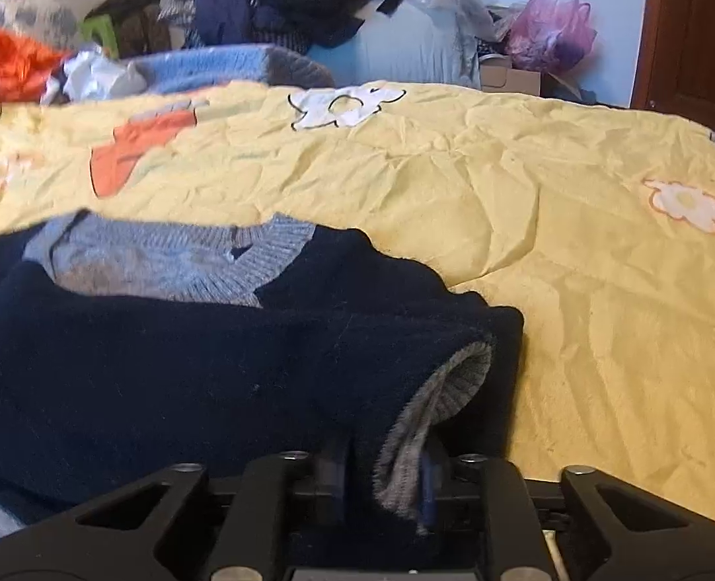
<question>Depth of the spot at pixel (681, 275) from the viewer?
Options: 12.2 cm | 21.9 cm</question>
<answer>21.9 cm</answer>
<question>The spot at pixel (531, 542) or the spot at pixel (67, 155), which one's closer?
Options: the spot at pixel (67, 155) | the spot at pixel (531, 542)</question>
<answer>the spot at pixel (531, 542)</answer>
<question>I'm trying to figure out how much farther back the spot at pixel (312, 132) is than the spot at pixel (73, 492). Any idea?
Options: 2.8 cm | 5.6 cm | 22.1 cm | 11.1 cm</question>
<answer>22.1 cm</answer>
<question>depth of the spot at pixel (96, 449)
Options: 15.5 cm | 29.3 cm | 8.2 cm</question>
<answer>15.5 cm</answer>
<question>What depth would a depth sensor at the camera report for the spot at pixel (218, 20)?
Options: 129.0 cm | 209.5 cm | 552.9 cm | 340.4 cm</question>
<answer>129.0 cm</answer>
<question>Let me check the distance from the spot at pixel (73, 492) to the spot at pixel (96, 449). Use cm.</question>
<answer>1.9 cm</answer>
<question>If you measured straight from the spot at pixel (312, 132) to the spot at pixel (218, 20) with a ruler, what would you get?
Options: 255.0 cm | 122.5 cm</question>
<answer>122.5 cm</answer>
